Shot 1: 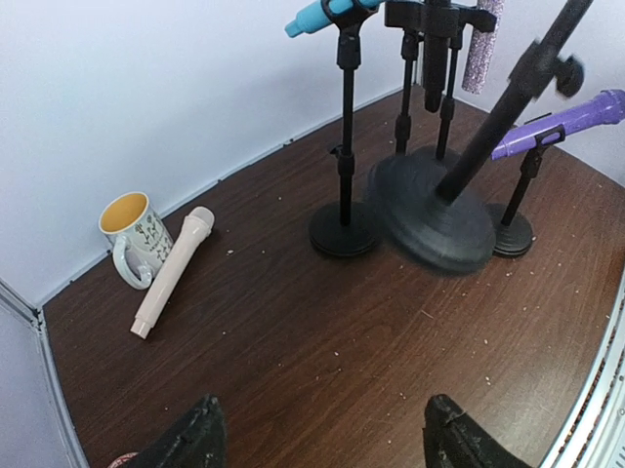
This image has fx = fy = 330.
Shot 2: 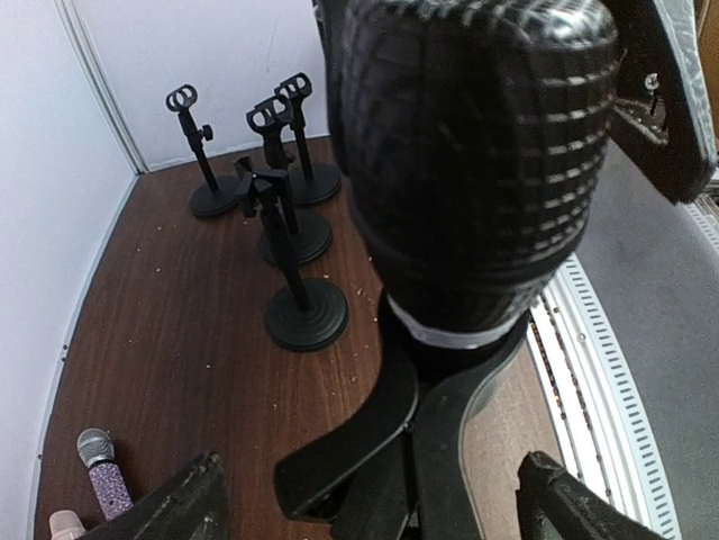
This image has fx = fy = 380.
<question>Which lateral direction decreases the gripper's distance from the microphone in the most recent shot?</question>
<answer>left</answer>
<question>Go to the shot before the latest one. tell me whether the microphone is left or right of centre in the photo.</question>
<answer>right</answer>
